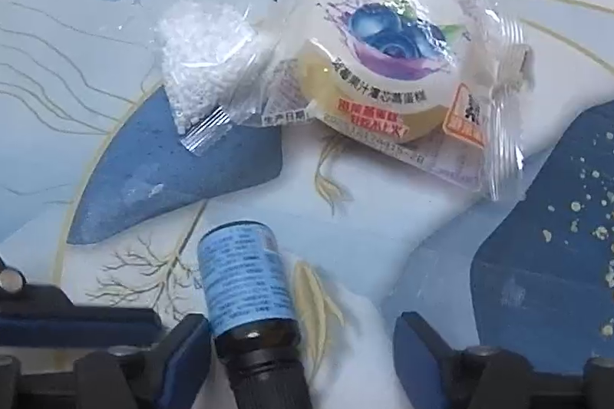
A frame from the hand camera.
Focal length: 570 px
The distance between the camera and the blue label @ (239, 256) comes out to 16.1 cm.
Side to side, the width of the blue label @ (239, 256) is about 2.3 cm.
